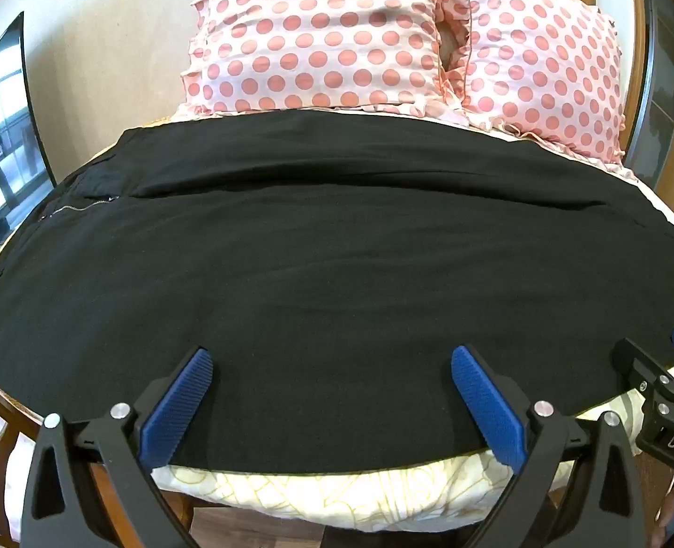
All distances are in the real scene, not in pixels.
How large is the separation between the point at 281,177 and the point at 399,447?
7.71 inches

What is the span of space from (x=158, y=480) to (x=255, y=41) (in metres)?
0.520

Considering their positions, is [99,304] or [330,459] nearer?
[330,459]

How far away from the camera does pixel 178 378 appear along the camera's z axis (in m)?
0.083

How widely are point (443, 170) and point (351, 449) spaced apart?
0.698 ft

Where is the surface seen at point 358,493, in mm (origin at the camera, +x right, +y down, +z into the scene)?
(8, 77, 79)

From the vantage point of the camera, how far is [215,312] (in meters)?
0.133

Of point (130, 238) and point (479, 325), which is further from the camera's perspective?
point (130, 238)

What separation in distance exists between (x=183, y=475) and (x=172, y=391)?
0.041 meters

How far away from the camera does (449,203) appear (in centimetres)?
20.0

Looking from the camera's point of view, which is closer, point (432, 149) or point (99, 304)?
point (99, 304)

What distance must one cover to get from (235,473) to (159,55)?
0.743 m

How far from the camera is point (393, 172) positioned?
0.703 feet

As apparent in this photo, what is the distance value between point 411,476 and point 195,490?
0.081m

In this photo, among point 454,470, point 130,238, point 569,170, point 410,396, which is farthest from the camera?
point 569,170

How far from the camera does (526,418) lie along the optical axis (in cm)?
6.1

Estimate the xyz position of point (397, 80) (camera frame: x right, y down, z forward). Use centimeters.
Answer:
(9.5, -29.7, 36.5)

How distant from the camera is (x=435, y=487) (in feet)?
0.258

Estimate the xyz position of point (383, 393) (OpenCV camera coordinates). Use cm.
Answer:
(1.8, 4.7, 10.5)

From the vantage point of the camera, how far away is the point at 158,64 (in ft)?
1.398

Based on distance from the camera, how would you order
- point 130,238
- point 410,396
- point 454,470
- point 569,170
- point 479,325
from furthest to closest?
point 569,170, point 130,238, point 479,325, point 410,396, point 454,470

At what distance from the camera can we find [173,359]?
112 millimetres

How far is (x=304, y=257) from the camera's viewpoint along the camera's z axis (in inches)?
6.31
